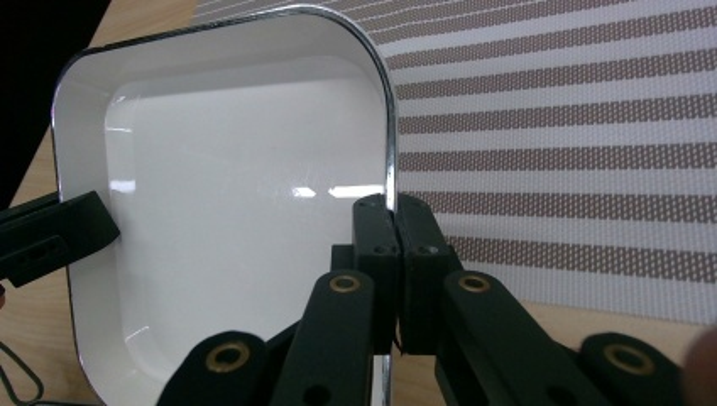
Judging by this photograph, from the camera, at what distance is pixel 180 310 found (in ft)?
0.494

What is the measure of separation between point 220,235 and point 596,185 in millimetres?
158

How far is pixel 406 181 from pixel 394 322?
12.7cm

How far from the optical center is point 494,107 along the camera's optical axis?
0.190 m

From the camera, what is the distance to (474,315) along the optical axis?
61mm

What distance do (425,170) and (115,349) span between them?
0.168 metres

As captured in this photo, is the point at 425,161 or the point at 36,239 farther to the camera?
the point at 425,161

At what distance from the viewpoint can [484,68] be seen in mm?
201

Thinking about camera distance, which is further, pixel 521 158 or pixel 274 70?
pixel 521 158

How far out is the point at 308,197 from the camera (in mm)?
123

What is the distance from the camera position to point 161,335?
0.156 m

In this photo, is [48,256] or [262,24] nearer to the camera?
[262,24]

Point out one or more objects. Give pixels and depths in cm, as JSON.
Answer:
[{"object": "tray", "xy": [235, 210], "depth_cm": 13.9}]

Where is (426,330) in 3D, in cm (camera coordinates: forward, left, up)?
(7.5, -1.4, -2.6)

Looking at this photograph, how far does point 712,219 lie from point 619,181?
0.032 m

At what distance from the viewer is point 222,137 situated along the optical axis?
0.472ft

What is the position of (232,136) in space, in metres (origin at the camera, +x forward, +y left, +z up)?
(0.141, 0.048, 0.026)

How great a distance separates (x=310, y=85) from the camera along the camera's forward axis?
12.3 cm
